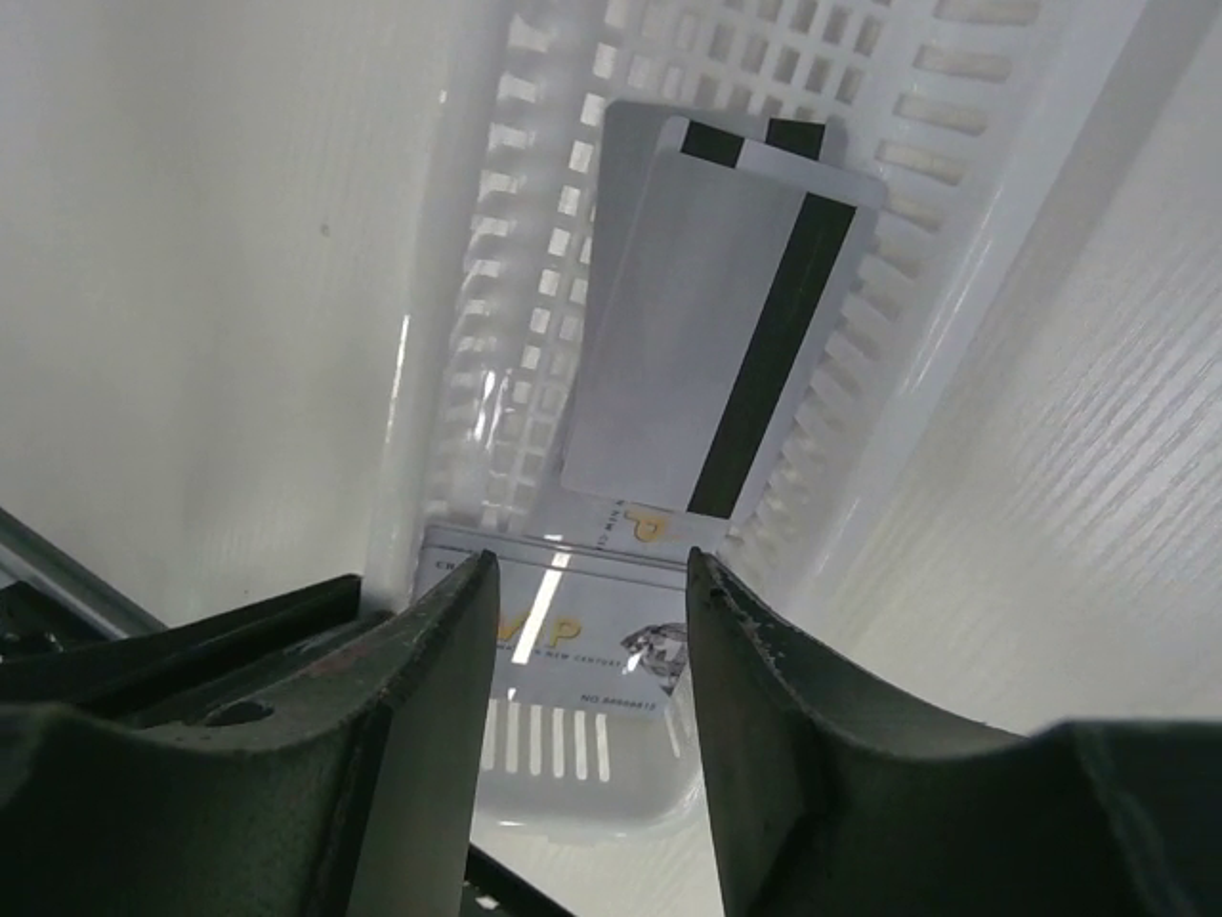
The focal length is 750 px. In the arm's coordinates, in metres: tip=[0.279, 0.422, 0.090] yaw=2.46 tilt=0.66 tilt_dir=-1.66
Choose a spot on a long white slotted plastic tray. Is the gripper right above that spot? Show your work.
Long white slotted plastic tray: at (961, 100)
Spot straight below the gripper: (686, 470)
Gap right in the picture ≈ 0.055 m
Gap up in the picture ≈ 0.090 m
Picture right, in the arm's axes = (cos(yaw), sin(yaw)) = (cos(2.46), sin(2.46)) = (-0.777, 0.630)
Picture up, in the arm's axes = (-sin(yaw), cos(yaw)) = (-0.630, -0.777)
Move = gap right × picture right + gap up × picture up = 0.055 × (-0.777, 0.630) + 0.090 × (-0.630, -0.777) = (-0.099, -0.035) m
Goal = tip + move = (0.279, 0.422) + (-0.099, -0.035) = (0.180, 0.387) m
Length of the move = √((-0.099)² + (-0.035)²) = 0.105 m
Lined up (within 0.02 m)? 0.105 ≥ 0.02, so no
